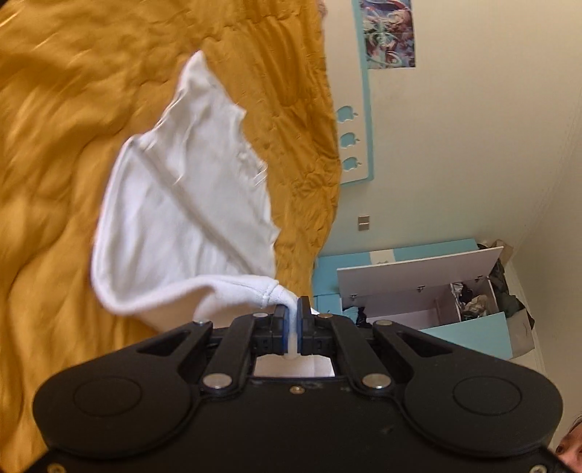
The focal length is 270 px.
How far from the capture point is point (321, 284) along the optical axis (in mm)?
2219

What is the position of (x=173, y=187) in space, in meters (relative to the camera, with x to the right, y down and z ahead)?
(-0.138, -0.054, 0.274)

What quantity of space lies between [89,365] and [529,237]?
9.862 ft

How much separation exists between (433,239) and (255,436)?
8.248 ft

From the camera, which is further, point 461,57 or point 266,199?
point 461,57

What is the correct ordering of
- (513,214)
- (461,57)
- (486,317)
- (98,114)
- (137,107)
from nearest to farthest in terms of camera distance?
(98,114) → (137,107) → (461,57) → (486,317) → (513,214)

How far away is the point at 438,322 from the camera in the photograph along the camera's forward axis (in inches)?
89.25

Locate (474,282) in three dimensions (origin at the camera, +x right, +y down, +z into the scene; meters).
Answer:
(1.550, 0.411, 2.004)

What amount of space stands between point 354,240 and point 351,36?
5.246 ft

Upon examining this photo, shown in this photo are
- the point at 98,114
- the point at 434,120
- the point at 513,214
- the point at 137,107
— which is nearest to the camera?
the point at 98,114

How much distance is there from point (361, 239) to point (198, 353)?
2.262m

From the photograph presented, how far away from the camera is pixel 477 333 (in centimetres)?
157.5

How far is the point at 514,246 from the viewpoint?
2184 mm

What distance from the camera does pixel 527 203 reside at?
5.914 ft

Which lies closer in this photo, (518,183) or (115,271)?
(115,271)

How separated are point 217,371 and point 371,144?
5.437 feet

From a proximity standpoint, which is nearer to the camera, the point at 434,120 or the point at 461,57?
the point at 461,57

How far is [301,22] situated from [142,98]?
2.720 feet

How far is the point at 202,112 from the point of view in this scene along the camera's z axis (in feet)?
1.207

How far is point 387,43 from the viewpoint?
1086 millimetres

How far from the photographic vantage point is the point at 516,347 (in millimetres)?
1522

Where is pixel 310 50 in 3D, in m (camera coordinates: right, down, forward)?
(0.042, -0.694, 0.846)

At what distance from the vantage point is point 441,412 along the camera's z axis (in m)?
0.045
